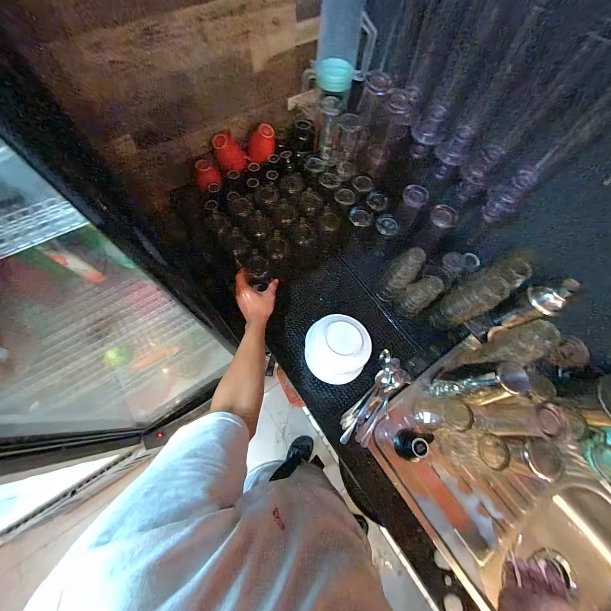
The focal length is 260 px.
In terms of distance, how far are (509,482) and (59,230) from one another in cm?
91.9

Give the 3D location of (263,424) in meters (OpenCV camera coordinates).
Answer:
(-0.226, 0.635, 1.378)

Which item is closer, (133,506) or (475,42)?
(133,506)

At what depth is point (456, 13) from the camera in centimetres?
46.6

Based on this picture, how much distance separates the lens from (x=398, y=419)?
0.60 metres

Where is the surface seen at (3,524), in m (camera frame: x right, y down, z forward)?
(-1.006, 0.731, 0.860)

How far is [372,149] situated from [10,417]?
108.3 centimetres

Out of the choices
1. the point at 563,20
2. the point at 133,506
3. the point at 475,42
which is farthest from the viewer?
the point at 475,42

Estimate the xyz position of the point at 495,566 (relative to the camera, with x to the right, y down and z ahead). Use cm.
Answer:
(37.0, 50.7, 50.0)

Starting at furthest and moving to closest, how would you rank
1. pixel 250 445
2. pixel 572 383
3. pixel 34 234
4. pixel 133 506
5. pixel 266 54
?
pixel 250 445, pixel 266 54, pixel 572 383, pixel 34 234, pixel 133 506

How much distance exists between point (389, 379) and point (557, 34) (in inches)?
25.67

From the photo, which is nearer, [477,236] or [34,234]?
[34,234]

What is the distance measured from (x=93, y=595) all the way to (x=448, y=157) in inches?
32.11

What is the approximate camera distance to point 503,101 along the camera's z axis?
48.3 cm

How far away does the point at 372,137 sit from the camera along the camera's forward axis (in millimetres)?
660

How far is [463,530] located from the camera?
525 mm

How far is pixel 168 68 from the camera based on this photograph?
62.3cm

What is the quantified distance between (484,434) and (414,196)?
538 mm

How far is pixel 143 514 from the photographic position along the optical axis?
188mm

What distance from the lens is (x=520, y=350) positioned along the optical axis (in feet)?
1.58

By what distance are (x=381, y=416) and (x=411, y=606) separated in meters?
0.33

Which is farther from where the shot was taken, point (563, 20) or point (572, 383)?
point (572, 383)

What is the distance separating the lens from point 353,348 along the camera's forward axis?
23.98 inches
